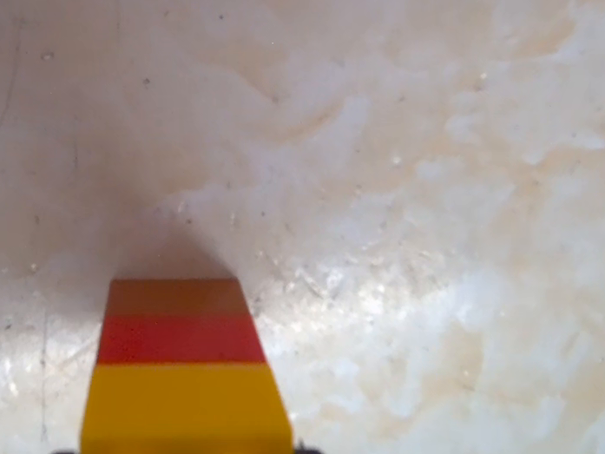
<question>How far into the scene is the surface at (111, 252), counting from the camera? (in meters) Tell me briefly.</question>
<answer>0.134m, roughly.</answer>
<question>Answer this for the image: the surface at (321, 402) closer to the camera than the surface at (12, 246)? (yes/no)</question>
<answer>No</answer>
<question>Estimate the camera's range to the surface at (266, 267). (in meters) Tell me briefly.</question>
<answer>Close to 0.145m.</answer>
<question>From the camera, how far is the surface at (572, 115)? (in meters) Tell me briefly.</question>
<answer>0.154m from the camera.</answer>
